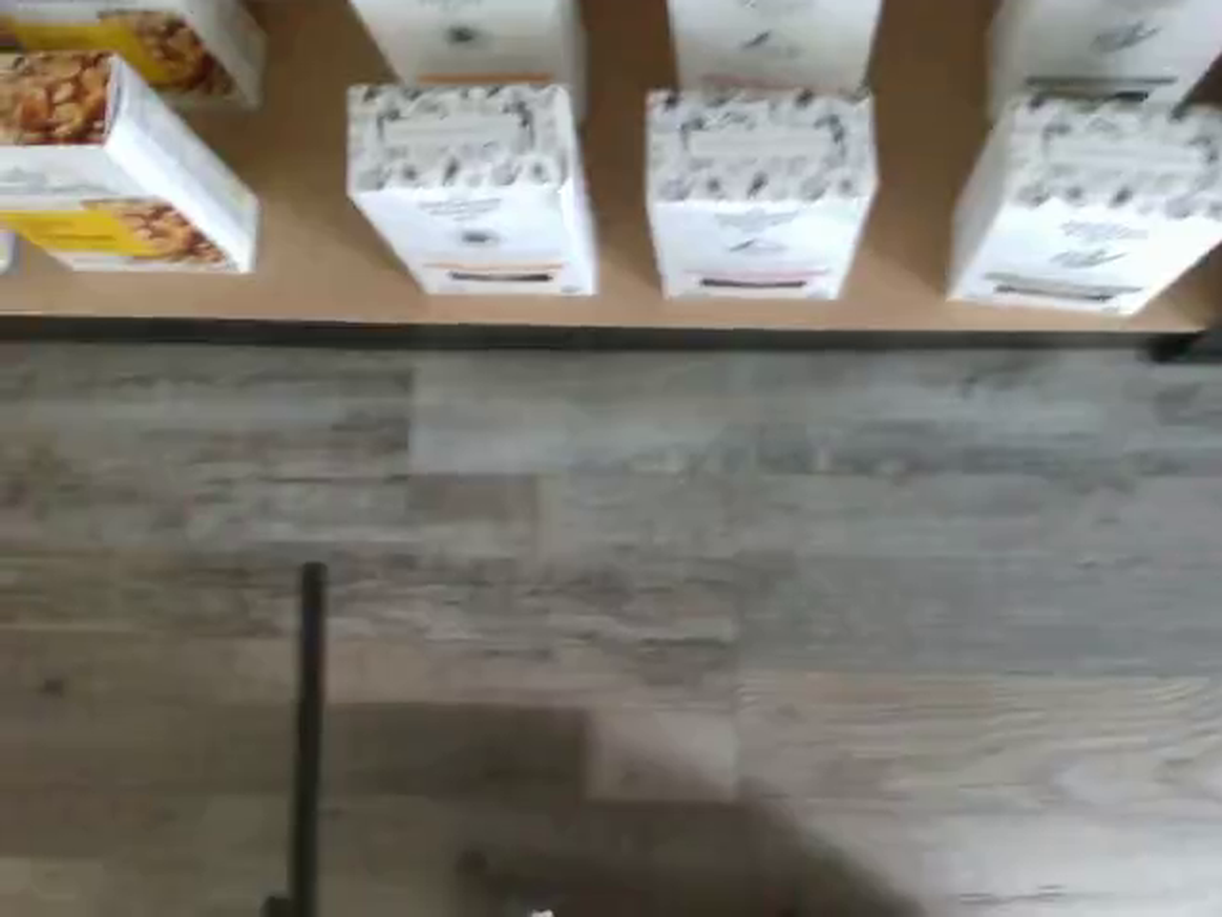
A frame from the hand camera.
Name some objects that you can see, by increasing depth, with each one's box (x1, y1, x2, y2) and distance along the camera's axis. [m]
- white patterned box: [951, 97, 1222, 315]; 0.601 m
- white patterned box: [647, 90, 878, 300]; 0.621 m
- white patterned box: [349, 84, 598, 296]; 0.636 m
- white yellow food box: [0, 52, 260, 273]; 0.665 m
- white yellow food box: [668, 0, 882, 92]; 0.700 m
- white yellow food box: [991, 0, 1222, 115]; 0.705 m

